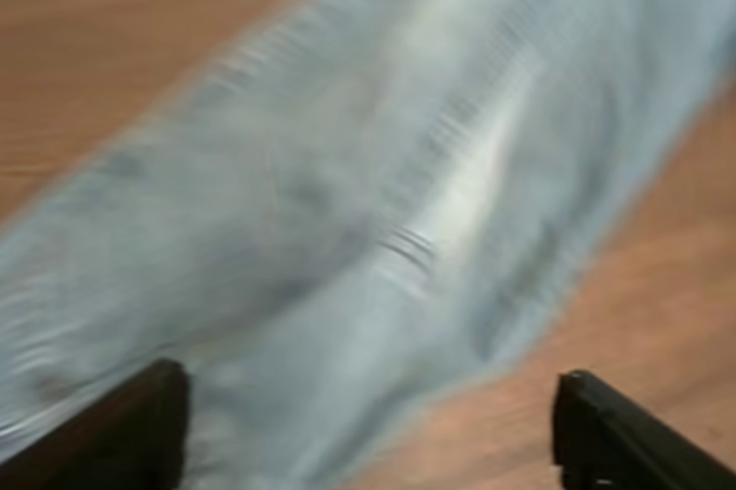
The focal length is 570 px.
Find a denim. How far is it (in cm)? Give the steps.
Pixel: (322, 238)
Opposite edges: (186, 80), (414, 414)
Apparent span = sqrt((414 - 186)^2 + (414 - 80)^2) = 404 px
Physical span ≈ 20.4 cm
Distance = focal length * physical span / apparent span = 570 * 20.4 / 404 = 28.8 cm
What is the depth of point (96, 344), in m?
0.26
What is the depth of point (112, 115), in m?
0.29
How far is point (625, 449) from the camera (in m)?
0.07
